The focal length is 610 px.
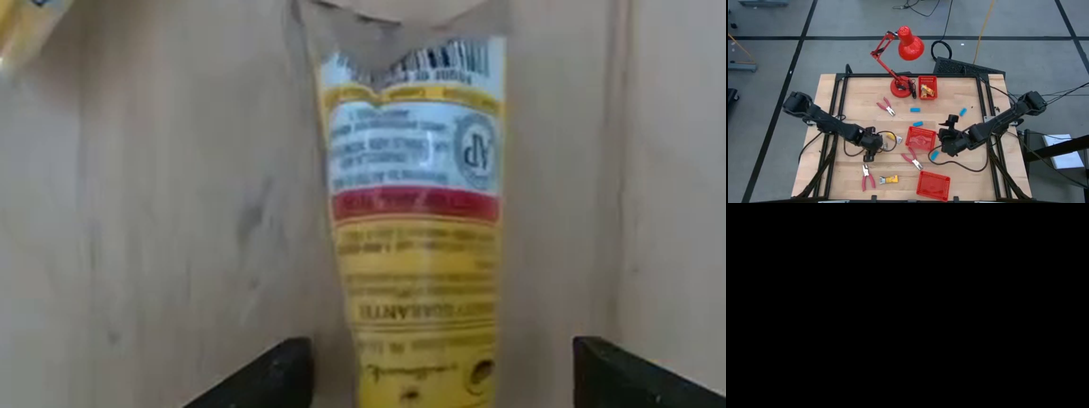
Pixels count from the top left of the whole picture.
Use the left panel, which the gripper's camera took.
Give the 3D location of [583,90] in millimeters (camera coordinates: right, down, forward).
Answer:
(41, -21, 114)

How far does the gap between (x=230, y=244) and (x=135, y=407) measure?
0.111 ft

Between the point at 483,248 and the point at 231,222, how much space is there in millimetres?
45

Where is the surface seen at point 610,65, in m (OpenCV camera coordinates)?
(0.046, -0.026, 0.115)

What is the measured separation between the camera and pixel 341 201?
3.77 inches

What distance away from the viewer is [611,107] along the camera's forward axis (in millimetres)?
114

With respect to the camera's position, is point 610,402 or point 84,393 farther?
point 84,393

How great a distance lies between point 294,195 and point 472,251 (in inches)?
1.38

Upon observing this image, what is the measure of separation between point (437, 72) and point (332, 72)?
0.056 feet

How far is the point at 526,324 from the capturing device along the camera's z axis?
112 mm

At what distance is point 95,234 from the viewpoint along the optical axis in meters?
0.110

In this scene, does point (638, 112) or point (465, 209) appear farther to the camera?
point (638, 112)

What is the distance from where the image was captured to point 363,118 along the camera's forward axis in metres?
0.095

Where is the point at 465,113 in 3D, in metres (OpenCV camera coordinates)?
(0.016, -0.014, 0.095)

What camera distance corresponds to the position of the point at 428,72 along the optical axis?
0.311 feet

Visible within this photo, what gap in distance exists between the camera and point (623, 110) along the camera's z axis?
11.4 centimetres

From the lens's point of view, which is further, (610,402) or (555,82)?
(555,82)

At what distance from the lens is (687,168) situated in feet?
0.375

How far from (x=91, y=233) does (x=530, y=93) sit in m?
0.083

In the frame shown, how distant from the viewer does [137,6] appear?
0.112m

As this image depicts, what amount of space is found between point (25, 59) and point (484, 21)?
7.6 centimetres
